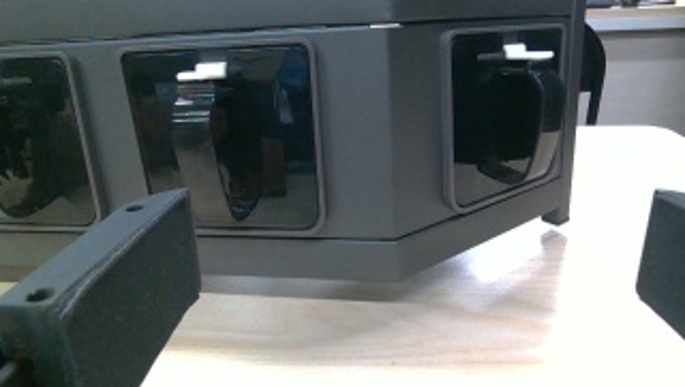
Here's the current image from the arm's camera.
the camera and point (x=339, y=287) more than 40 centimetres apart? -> No
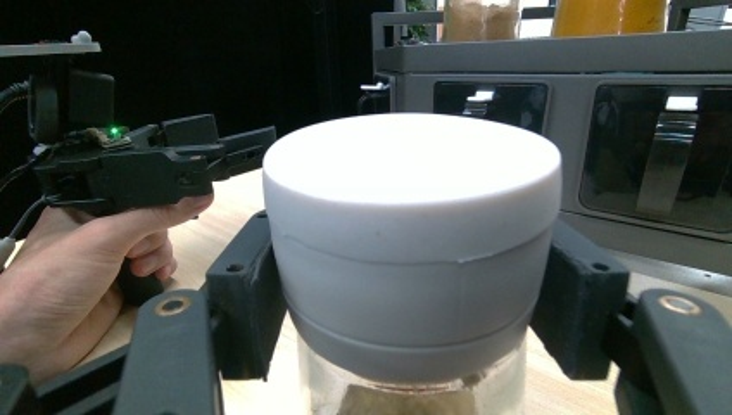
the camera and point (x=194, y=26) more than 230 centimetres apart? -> No
